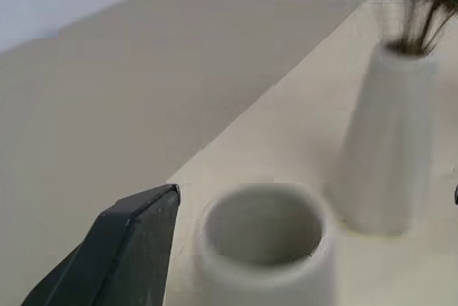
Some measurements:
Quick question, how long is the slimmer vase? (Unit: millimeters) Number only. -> 143
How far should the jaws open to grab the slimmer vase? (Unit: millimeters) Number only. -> 60
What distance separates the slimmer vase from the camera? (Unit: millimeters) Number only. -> 303
